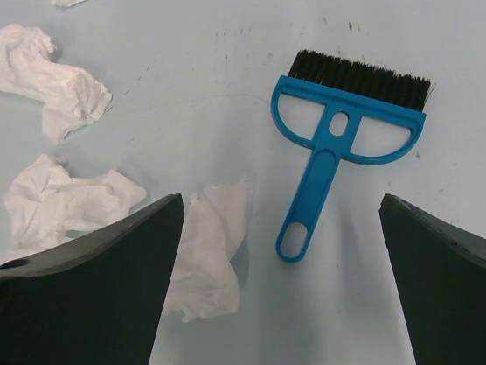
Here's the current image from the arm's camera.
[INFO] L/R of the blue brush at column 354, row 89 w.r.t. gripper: Right.
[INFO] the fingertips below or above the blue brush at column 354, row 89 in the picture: Below.
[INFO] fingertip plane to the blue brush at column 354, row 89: 117 mm.
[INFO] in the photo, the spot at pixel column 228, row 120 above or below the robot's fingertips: Above.
